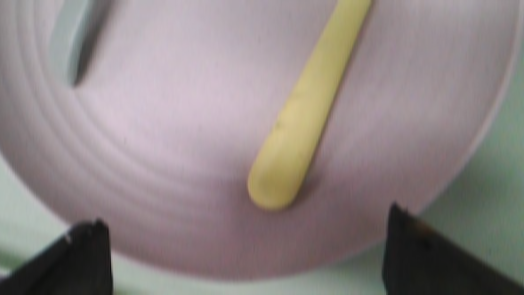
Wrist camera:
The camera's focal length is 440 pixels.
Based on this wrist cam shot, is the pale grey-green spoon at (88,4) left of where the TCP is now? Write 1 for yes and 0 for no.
1
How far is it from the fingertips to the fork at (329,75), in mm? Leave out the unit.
97
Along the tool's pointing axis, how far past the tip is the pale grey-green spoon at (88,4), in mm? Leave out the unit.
108
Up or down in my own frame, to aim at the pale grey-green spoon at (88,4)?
up
